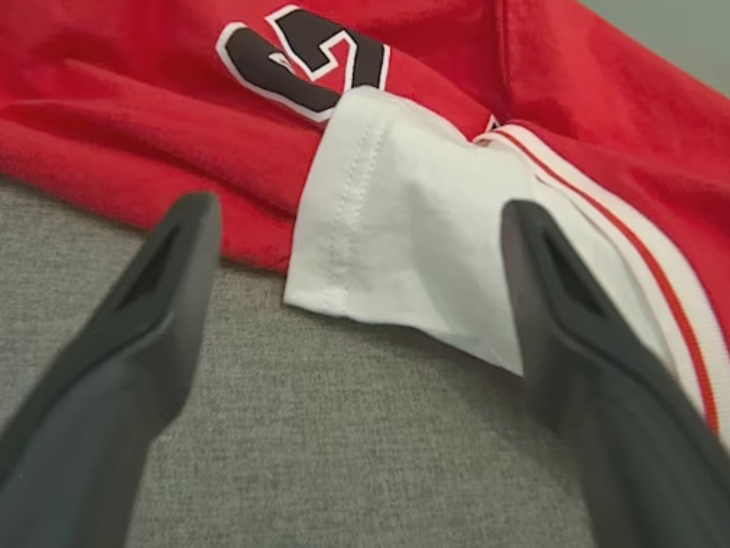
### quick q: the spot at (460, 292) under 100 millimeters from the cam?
no

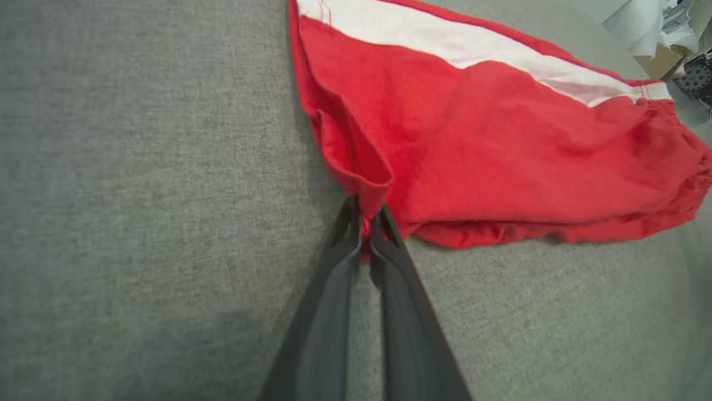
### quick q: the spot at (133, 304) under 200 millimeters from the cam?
yes

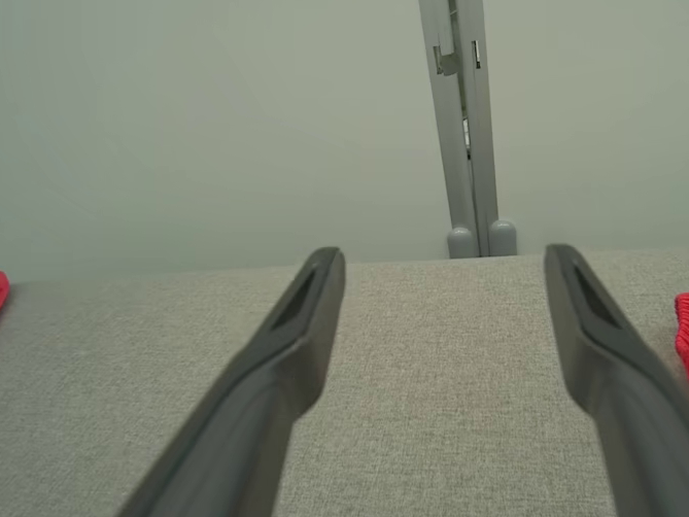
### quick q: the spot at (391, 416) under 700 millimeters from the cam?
yes

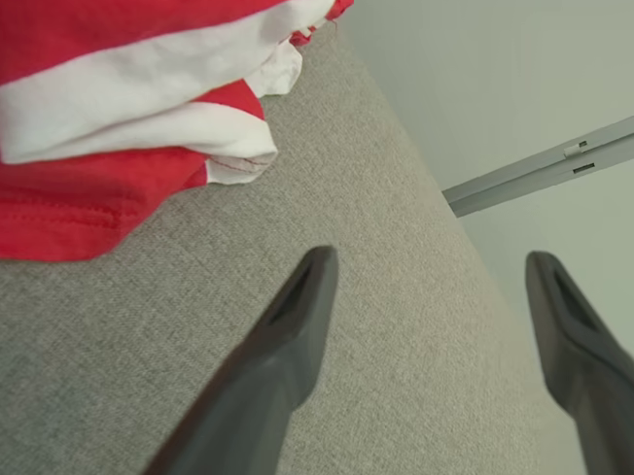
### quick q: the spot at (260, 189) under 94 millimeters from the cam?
no

